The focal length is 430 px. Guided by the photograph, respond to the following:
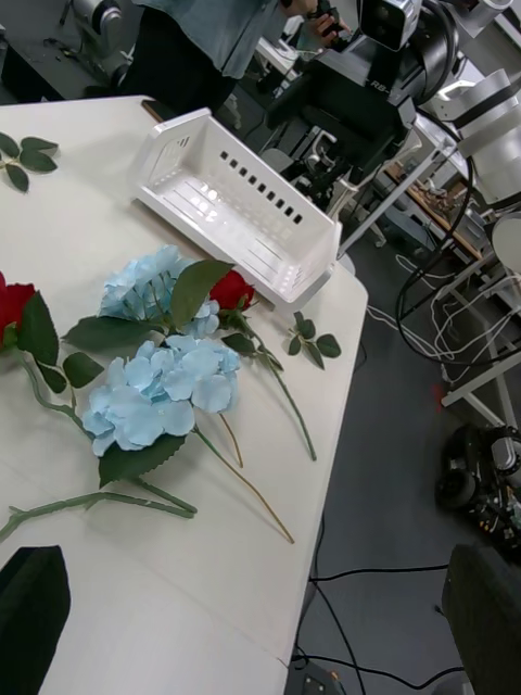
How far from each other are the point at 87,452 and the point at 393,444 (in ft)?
6.441

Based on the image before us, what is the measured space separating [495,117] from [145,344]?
443mm

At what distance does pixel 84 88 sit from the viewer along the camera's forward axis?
6.751ft

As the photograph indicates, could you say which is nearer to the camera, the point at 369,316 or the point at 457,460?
the point at 457,460

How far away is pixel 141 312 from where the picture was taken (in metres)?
0.534

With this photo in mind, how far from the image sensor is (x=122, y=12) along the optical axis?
1776 millimetres

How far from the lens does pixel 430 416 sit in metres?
2.547

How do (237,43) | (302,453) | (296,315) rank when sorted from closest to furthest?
(302,453) < (296,315) < (237,43)

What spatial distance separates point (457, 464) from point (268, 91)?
3.415 metres

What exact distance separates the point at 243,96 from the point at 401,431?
129.15 inches

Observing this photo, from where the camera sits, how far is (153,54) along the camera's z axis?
125.1 centimetres

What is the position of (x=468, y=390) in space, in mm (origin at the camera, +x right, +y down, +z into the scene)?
(1323, 269, 2667)

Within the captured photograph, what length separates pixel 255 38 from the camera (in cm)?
128.4

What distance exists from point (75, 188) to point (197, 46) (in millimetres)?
861

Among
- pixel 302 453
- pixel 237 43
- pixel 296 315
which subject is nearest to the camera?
pixel 302 453

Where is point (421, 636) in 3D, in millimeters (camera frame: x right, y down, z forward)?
(601, 1066, 1548)

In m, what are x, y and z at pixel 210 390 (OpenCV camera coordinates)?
(-0.048, 0.042, 0.424)

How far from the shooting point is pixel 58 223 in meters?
0.576

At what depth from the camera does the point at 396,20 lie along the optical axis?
34.2 cm

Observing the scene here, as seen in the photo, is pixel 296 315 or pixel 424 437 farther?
pixel 424 437

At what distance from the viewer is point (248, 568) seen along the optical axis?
0.440m

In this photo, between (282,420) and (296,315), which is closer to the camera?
(282,420)

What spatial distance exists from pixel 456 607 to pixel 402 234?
4310 millimetres
